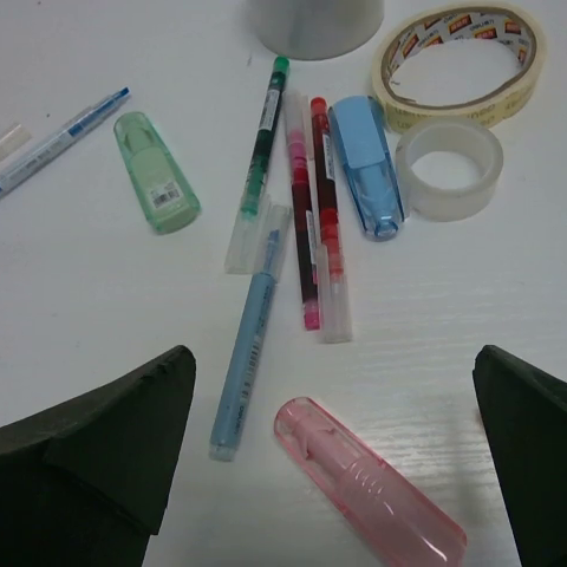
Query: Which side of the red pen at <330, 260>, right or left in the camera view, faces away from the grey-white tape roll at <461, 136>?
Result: left
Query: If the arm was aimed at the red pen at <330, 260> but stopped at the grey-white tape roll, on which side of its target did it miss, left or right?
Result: right
